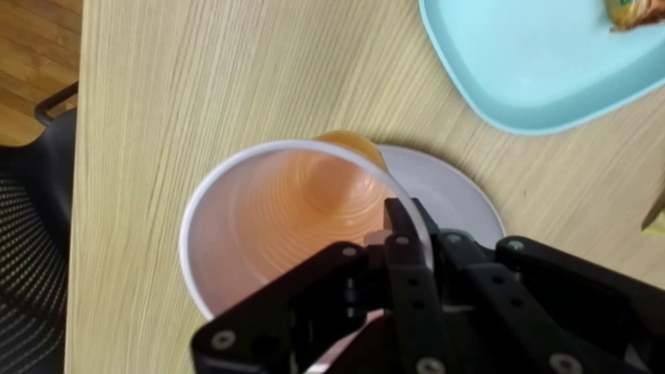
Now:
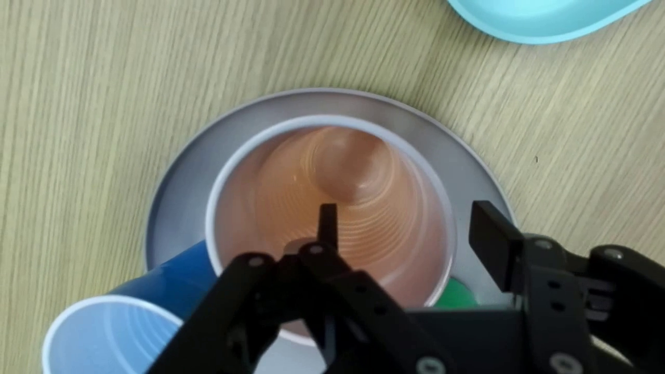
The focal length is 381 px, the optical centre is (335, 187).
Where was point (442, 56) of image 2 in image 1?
[464, 126]
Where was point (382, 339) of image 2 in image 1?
on the gripper
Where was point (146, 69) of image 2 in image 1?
[265, 122]
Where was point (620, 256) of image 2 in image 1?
on the gripper
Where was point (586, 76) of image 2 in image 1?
[563, 143]
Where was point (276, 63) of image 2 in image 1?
[352, 124]
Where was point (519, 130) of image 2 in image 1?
[514, 174]
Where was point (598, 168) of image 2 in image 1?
[567, 201]
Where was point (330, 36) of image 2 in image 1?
[389, 109]
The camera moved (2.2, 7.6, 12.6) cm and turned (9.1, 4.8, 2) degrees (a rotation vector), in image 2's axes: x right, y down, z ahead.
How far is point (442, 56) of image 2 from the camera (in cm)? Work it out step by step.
Match in image 1: (464, 126)
Lens distortion: small
With the camera's turn undone = (464, 126) rotated by (-9.1, -4.8, -2) degrees = (427, 184)
Parallax in y = 184 - 56 = 128 px
Pixels from centre = 184 - 187 = -3 px
Depth = (focal length * move down - pixels from centre * move ahead) / parallax = (381 * 7.6 - (-3) * 12.6) / 128 = (2895.6 - (-37.8)) / 128 = 2933.4 / 128 = 22.9 cm
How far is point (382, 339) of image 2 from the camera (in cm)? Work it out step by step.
Match in image 1: it moves with the camera, so can't triangulate
Depth ≈ 7.6 cm
